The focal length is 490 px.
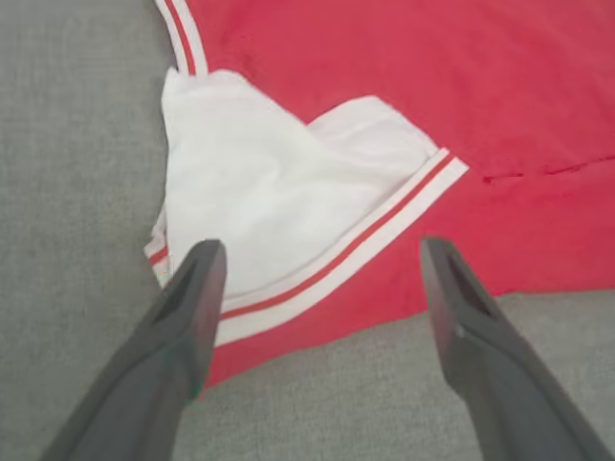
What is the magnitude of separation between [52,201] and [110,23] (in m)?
0.103

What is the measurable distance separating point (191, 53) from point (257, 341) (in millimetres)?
144

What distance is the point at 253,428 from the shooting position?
0.675 feet

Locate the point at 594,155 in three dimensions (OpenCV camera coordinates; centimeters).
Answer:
(17.3, -4.4, 28.1)

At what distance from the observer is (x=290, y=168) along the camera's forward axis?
228 mm

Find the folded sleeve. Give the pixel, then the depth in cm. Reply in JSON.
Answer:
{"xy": [273, 186], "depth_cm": 22.4}

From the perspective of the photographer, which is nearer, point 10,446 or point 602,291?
point 10,446

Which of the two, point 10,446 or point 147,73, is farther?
point 147,73

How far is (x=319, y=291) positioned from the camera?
0.208m

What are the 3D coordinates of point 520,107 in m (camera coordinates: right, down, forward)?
(0.127, -0.073, 0.280)

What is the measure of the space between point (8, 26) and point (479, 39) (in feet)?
0.879

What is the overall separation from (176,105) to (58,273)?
8.8 centimetres

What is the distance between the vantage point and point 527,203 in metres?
0.252

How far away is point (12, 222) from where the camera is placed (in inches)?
8.03

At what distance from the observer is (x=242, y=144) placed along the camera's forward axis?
0.745 feet

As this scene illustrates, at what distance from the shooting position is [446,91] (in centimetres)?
27.3

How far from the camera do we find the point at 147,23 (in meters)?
0.252

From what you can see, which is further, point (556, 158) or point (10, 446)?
point (556, 158)
